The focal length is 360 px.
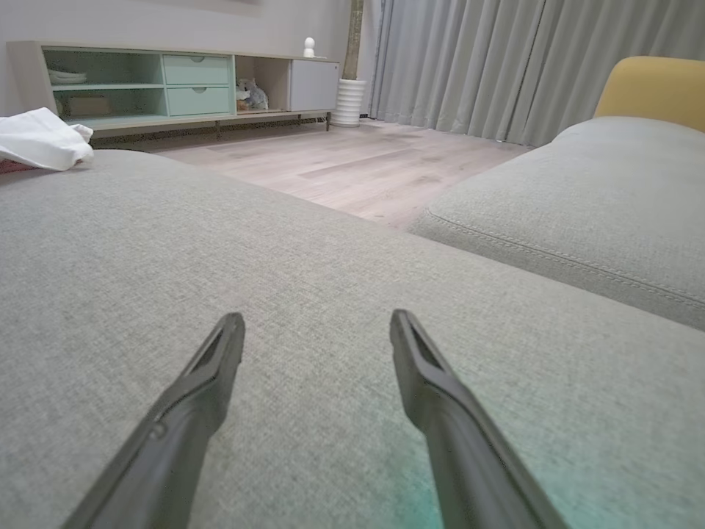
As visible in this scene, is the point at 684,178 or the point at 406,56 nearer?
the point at 684,178

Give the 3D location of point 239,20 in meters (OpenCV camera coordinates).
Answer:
(-0.744, -1.608, 2.415)

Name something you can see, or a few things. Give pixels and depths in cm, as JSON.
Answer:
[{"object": "low cabinet", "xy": [172, 81], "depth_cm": 185.2}, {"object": "yellow seat", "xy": [686, 88], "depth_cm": 199.0}]

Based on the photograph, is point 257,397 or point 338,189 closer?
point 257,397

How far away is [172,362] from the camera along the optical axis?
4.67 inches

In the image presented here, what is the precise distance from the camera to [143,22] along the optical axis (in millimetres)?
1941

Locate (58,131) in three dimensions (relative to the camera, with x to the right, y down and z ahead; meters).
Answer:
(-0.285, -0.131, 0.327)

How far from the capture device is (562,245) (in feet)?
1.253

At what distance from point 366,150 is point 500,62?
5.138 feet

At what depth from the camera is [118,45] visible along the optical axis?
1.605 meters

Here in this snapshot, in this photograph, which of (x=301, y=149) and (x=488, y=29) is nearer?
(x=301, y=149)

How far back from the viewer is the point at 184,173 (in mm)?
343

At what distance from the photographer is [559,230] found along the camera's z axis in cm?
39.5

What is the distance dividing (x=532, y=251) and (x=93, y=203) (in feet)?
1.289

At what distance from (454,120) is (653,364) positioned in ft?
11.899

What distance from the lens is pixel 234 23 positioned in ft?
7.833

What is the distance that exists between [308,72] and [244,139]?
0.660 m

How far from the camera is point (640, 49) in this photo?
2676mm
